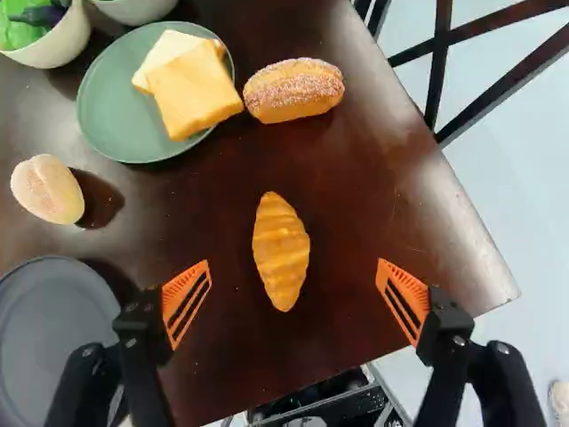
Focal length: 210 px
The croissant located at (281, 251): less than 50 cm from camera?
Yes
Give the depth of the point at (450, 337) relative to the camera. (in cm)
10.6 cm
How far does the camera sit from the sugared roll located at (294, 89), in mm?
262 mm
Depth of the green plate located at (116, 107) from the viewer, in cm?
32.4 cm
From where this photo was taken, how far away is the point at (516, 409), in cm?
7.5 cm
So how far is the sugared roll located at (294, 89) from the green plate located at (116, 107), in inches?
11.3 in
